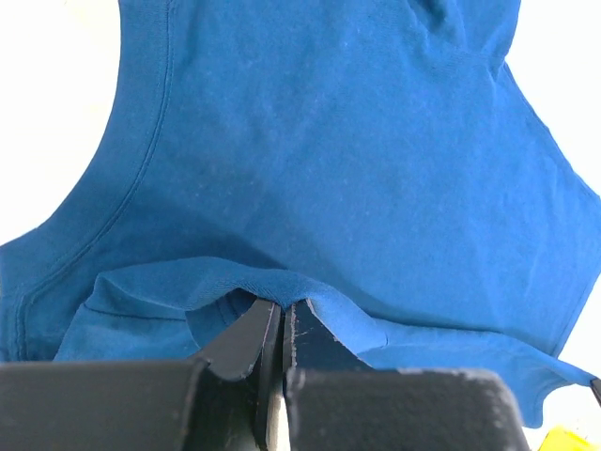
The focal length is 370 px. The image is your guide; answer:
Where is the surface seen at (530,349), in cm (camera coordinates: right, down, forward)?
(26.8, 14.6, 43.4)

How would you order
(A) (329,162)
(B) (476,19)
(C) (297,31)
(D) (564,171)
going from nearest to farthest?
(C) (297,31) → (A) (329,162) → (B) (476,19) → (D) (564,171)

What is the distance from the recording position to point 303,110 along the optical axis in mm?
235

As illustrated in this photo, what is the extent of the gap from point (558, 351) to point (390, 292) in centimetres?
36.6

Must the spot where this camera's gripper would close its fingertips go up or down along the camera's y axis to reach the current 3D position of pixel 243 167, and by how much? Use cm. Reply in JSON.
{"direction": "up", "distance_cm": 6.2}

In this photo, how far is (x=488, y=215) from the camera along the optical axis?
36.0cm

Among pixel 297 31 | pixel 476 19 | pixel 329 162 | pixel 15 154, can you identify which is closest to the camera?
pixel 15 154

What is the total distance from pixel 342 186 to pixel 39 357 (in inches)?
8.28

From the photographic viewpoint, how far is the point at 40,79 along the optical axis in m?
0.171

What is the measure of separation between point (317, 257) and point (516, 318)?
1.001 feet

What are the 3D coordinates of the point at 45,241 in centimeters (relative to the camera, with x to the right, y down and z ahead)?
(-13.5, 0.7, 18.7)

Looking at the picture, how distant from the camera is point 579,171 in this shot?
0.423 m

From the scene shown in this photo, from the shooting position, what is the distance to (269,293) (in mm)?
125

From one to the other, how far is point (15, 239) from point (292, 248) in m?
0.156

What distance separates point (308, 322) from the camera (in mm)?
99

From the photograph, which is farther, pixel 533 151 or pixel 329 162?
pixel 533 151

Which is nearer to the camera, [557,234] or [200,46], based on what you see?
[200,46]

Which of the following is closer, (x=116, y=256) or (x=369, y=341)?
(x=116, y=256)

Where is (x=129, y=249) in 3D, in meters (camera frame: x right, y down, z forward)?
(-0.101, 0.012, 0.208)

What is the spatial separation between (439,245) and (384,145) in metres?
0.116

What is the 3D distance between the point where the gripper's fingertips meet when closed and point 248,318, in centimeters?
4.7

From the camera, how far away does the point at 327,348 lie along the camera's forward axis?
0.268 feet

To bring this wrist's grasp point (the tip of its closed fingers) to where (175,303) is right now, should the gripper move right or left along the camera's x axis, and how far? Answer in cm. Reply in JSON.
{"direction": "left", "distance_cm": 5.9}

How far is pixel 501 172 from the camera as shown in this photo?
353 millimetres

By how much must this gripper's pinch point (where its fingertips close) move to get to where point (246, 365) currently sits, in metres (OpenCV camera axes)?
(-0.003, 0.002, -0.078)

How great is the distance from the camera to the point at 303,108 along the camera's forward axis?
235mm

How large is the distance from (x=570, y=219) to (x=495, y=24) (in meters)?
0.268
